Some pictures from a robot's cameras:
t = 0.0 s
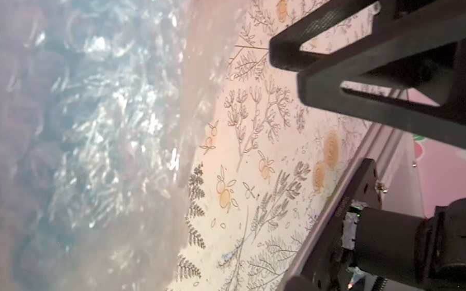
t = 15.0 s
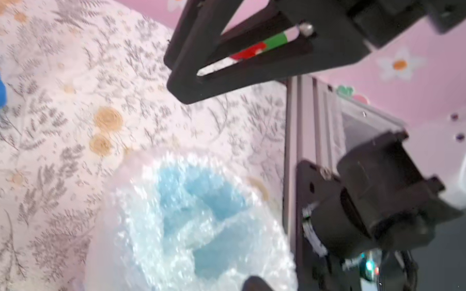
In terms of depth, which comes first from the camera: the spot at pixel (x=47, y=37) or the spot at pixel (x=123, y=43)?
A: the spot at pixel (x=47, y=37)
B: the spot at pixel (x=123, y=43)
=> A
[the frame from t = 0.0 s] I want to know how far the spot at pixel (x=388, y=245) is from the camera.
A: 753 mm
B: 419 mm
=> B
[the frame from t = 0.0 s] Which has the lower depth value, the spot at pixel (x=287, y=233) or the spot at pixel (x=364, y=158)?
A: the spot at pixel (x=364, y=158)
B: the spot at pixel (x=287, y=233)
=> B
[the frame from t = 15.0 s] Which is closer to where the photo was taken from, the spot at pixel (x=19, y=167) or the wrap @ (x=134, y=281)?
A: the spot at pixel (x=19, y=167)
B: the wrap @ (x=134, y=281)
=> B
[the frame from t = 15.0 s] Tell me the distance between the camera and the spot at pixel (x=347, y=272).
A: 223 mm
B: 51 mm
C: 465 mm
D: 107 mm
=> C
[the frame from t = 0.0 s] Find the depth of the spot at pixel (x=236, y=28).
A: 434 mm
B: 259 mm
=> B
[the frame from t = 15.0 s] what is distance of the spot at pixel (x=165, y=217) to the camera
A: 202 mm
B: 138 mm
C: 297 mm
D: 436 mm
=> A
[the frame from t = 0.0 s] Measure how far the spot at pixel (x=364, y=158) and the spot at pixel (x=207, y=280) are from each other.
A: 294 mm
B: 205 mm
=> A
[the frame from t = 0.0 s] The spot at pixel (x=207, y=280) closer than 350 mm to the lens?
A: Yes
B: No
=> A
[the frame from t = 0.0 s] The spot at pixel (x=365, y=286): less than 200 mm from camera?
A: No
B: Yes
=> A
